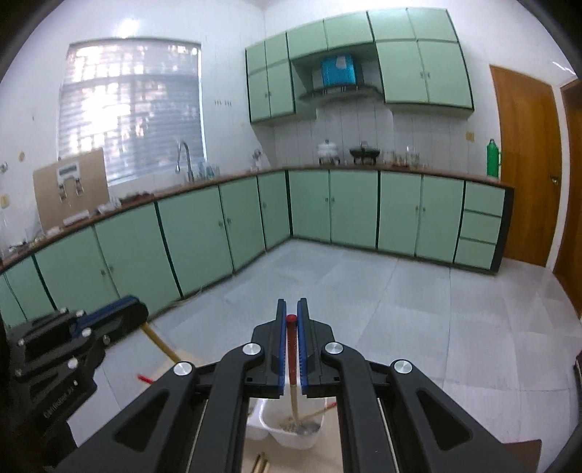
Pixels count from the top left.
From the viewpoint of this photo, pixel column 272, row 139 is 243.3 cm away.
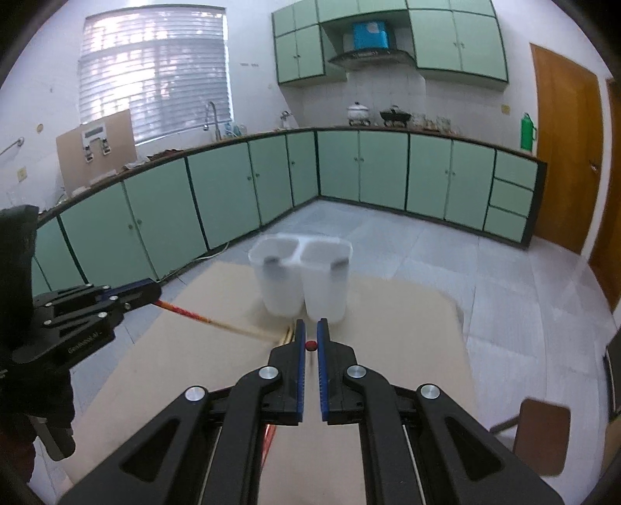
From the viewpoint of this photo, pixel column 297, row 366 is 9.0 cm away.
